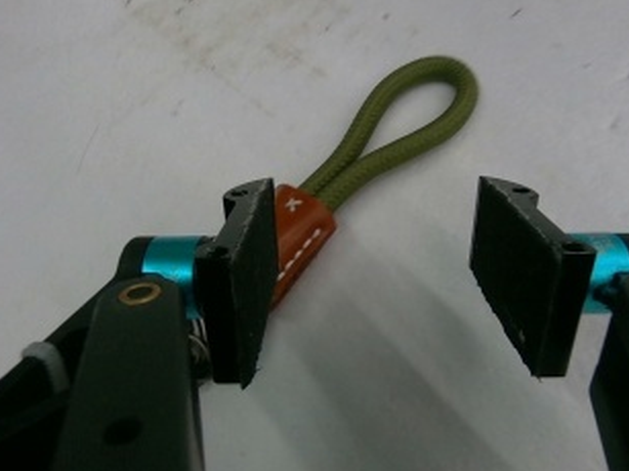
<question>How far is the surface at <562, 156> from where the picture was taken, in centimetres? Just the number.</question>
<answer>12</answer>
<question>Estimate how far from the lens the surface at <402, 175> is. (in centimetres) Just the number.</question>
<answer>13</answer>
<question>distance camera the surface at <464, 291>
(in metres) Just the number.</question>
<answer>0.12</answer>
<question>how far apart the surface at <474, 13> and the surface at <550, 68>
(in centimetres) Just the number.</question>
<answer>3</answer>
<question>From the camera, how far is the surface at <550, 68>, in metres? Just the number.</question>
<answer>0.14</answer>
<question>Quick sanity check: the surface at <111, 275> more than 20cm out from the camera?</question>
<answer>No.</answer>
